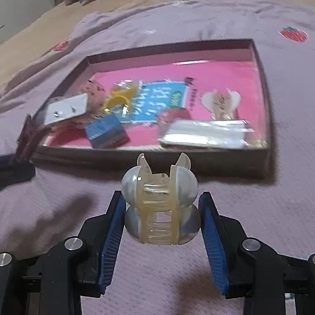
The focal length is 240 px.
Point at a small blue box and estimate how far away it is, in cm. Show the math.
Position in the image: (107, 133)
Opposite edges: (89, 140), (122, 124)
Size in pixels = √((122 - 89)² + (140 - 124)²) = 37 px
Actual size ≈ 4.2 cm
Distance = focal length · actual size / size in pixels = 240 · 4.2 / 37 = 27.2 cm
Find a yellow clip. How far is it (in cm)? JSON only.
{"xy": [117, 100], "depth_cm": 32.3}
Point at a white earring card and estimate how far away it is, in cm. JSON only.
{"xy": [65, 111], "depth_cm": 30.0}
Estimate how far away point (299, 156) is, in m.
0.21
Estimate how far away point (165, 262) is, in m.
0.18
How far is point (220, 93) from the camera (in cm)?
24.5
